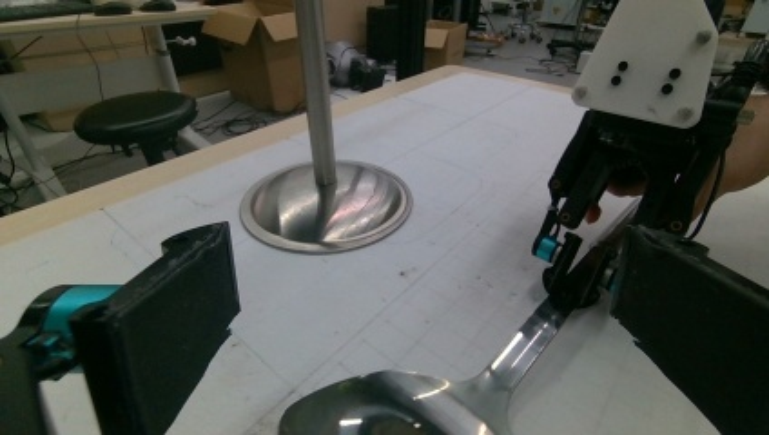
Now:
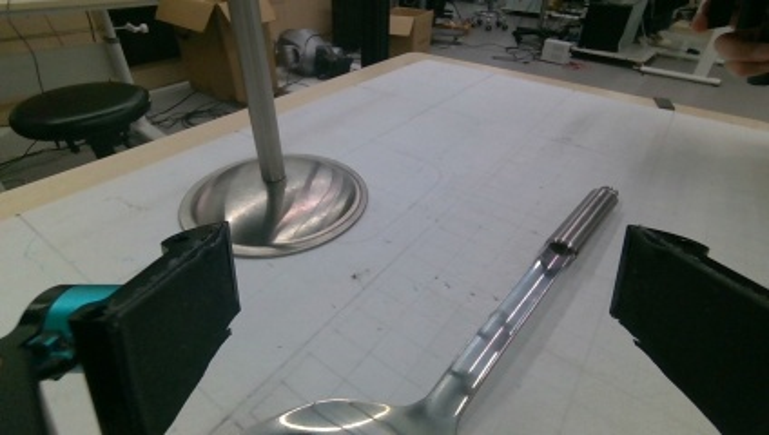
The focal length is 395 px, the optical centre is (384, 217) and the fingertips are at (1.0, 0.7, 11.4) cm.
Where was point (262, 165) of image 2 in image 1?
[316, 169]
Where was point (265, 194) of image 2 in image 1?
[317, 196]
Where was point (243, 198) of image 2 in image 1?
[298, 199]
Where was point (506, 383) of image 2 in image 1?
[548, 375]
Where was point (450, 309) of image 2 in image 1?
[493, 306]
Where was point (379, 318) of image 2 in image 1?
[427, 312]
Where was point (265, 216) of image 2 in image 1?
[317, 216]
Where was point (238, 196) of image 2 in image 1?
[293, 197]
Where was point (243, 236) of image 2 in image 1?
[298, 233]
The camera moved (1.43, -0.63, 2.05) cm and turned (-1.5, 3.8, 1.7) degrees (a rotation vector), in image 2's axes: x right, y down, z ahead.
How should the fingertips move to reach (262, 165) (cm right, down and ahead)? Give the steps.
In image 1: (316, 169)
Lens distortion: small
With the camera's turn undone = (316, 169) rotated by (1.5, -3.8, -1.7) degrees = (287, 160)
Shift in x = 287 - 262 = 25 px
Pixels from centre = 287 - 384 = -97 px
Depth = (focal length × move right - pixels from centre × move ahead) / shift = (395 × 1.43 - (-97) × 2.05) / 25 = (564.85 - (-198.85)) / 25 = 763.7 / 25 = 30.5 cm
Right of the camera = (x - centre x) × depth / focal length = (262 - 384) × 30.5 / 395 = -9.4 cm
Down from the camera = (y - centre y) × depth / focal length = (165 - 217) × 30.5 / 395 = -4.0 cm
Offset = (right, down, depth) - fingertips = (-9.4, -4.0, 30.5) - (1.0, 0.7, 11.4) = (-10.4, -4.7, 19.1) cm
Between the fingers? no
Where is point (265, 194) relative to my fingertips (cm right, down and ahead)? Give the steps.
In image 1: (317, 196)
Lens distortion: small
With the camera's turn undone = (317, 196) rotated by (1.5, -3.8, -1.7) degrees = (289, 188)
Shift in x = 289 - 265 = 24 px
Pixels from centre = 289 - 384 = -95 px
Depth = (focal length × move right - pixels from centre × move ahead) / shift = (395 × 1.43 - (-95) × 2.05) / 24 = (564.85 - (-194.75)) / 24 = 759.6 / 24 = 31.7 cm
Right of the camera = (x - centre x) × depth / focal length = (265 - 384) × 31.7 / 395 = -9.6 cm
Down from the camera = (y - centre y) × depth / focal length = (194 - 217) × 31.7 / 395 = -1.8 cm
Offset = (right, down, depth) - fingertips = (-9.6, -1.8, 31.7) - (1.0, 0.7, 11.4) = (-10.6, -2.5, 20.3) cm
Between the fingers? no
